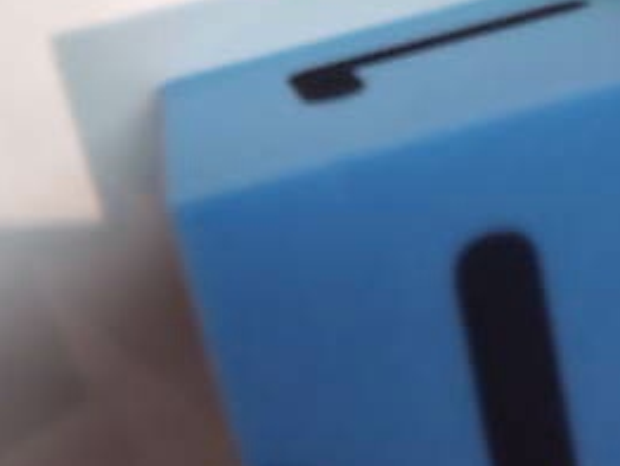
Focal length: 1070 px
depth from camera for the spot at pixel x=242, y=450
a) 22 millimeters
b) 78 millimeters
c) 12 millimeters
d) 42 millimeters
b)
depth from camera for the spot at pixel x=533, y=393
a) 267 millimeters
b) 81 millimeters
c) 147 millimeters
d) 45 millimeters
b)
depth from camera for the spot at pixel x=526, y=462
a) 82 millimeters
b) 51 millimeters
a)
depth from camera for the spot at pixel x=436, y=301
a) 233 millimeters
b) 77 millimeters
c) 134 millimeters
b)
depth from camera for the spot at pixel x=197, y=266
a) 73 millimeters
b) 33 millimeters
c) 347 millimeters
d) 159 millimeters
a)
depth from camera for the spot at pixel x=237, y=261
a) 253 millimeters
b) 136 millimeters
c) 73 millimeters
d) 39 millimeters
c)
